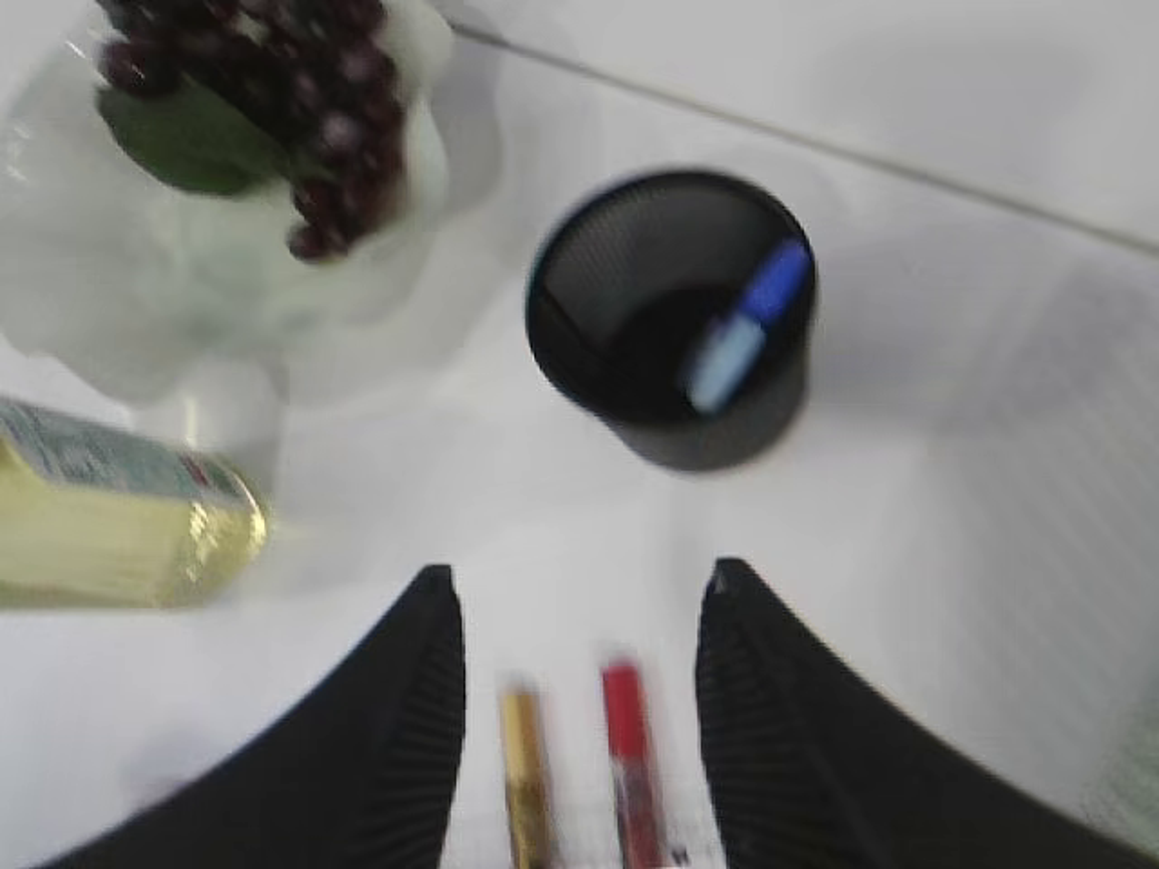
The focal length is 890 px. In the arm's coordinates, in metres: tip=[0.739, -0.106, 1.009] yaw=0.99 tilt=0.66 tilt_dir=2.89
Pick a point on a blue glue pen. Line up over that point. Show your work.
Blue glue pen: at (743, 326)
Spot straight below the gripper: (705, 577)
Offset right in the image ≈ 0.020 m
Offset up in the image ≈ 0.069 m
Image right, in the arm's axes = (cos(yaw), sin(yaw)) = (cos(0.99), sin(0.99)) = (0.549, 0.836)
Image up, in the arm's axes = (-sin(yaw), cos(yaw)) = (-0.836, 0.549)
Move = offset right * image right + offset up * image up = 0.020 * (0.549, 0.836) + 0.069 * (-0.836, 0.549) = (-0.047, 0.055) m
Goal = tip + move = (0.739, -0.106) + (-0.047, 0.055) = (0.692, -0.051) m
Length of the move = sqrt((-0.047)^2 + 0.055^2) = 0.072 m
Lined up before the move (within 0.02 m)? 0.072 >= 0.02, so no
